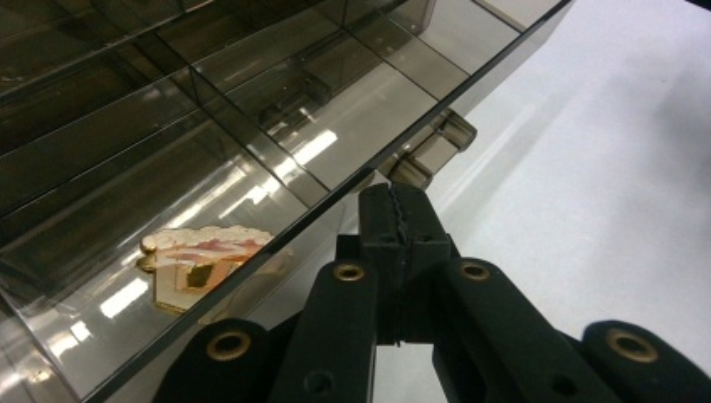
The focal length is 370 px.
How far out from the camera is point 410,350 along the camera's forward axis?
0.412 feet

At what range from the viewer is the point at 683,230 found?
0.170 metres

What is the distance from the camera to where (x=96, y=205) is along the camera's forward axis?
131 millimetres

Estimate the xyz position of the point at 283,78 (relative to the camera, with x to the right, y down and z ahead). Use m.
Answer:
(-0.035, -0.060, 0.178)

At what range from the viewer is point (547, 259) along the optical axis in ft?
0.502

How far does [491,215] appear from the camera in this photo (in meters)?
0.161

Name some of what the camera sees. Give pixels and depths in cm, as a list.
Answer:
- drawer handle (431, 146): 10.7 cm

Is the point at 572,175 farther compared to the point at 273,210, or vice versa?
the point at 572,175

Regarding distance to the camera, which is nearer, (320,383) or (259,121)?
(320,383)

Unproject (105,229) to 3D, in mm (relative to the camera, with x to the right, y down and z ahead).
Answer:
(-88, 10, 128)

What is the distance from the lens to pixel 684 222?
17.3 cm

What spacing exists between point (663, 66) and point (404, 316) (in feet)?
0.925

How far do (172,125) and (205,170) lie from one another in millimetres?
25

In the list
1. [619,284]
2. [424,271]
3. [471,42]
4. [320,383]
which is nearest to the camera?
[320,383]

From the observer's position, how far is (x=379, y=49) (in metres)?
0.200

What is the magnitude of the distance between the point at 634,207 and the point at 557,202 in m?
0.040

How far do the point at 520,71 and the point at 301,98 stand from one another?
13.3cm

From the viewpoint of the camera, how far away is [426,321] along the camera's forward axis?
65 millimetres
